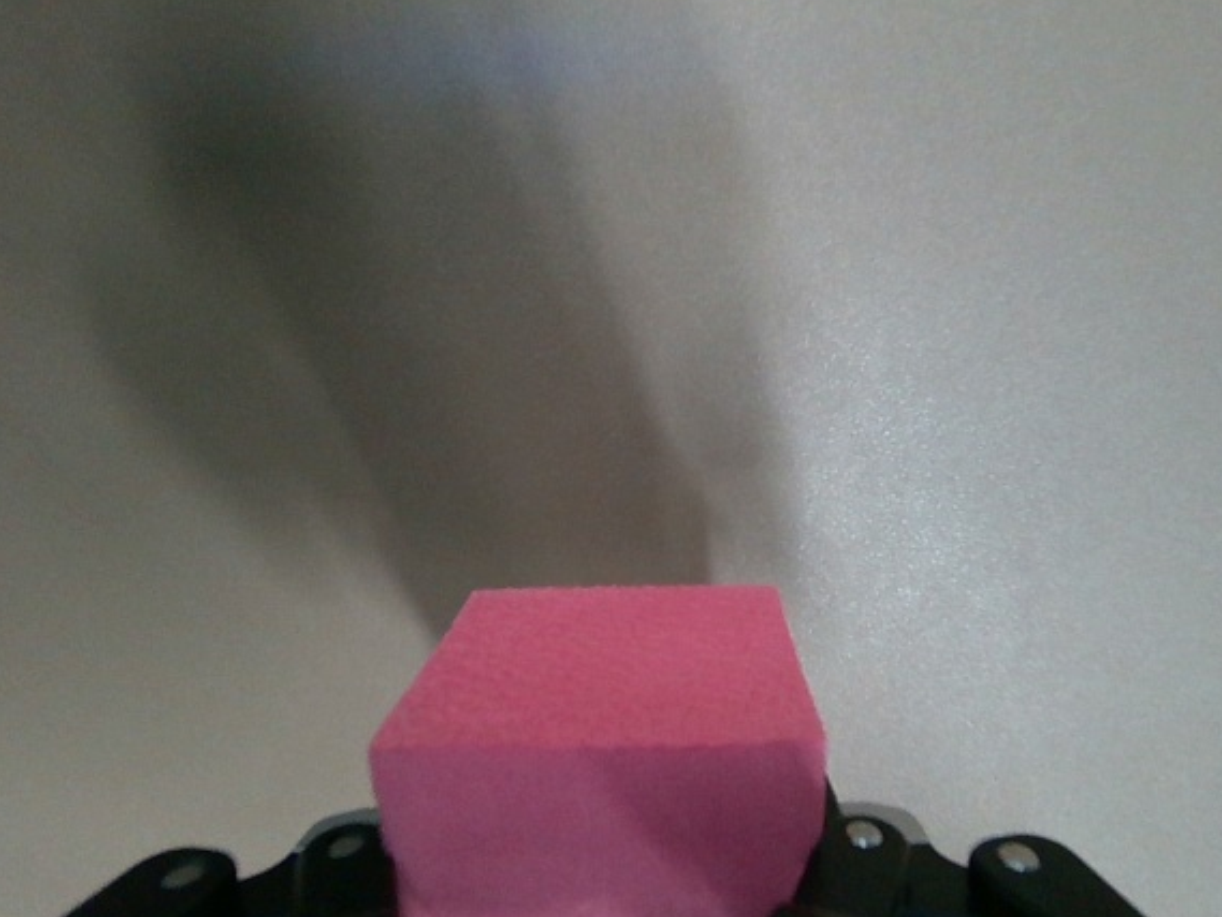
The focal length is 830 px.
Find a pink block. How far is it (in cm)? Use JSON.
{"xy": [598, 767], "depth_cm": 10.4}
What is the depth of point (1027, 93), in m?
0.176
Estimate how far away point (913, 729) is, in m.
0.208
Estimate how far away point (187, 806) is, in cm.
21.6
